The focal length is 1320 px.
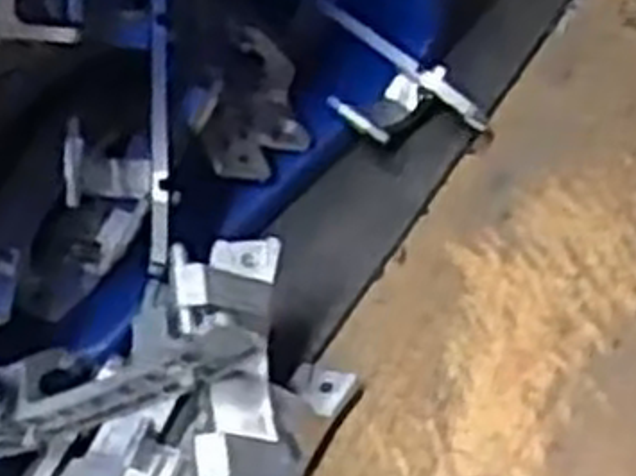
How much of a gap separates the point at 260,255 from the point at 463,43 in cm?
19.8

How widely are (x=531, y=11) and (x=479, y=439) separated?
263 mm

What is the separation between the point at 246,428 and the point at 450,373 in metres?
0.104

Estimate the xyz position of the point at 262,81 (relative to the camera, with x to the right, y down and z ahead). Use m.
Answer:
(-0.028, -0.079, 0.679)

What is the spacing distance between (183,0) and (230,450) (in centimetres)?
28.7

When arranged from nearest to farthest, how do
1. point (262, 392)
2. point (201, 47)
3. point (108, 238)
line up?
point (262, 392), point (108, 238), point (201, 47)

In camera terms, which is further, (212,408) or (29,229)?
(29,229)

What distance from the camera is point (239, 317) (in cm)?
52.1

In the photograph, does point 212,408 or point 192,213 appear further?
point 192,213

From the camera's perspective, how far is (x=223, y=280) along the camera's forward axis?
1.731 ft

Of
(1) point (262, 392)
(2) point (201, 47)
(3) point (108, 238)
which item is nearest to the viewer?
(1) point (262, 392)

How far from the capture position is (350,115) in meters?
0.665

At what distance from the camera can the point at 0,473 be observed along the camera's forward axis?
58.1 centimetres

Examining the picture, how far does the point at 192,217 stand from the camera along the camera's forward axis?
634mm

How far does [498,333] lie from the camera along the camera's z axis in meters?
0.604

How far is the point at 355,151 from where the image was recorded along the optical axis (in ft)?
2.215

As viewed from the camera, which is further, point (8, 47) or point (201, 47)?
point (201, 47)

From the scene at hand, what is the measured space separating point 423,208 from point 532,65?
0.108 m

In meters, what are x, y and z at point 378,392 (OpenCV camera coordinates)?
(0.027, 0.070, 0.594)

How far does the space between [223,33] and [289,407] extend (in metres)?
0.208

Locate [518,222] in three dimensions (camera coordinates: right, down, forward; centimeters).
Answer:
(9.8, -0.8, 64.5)

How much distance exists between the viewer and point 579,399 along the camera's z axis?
22.76 inches

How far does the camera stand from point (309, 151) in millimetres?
670
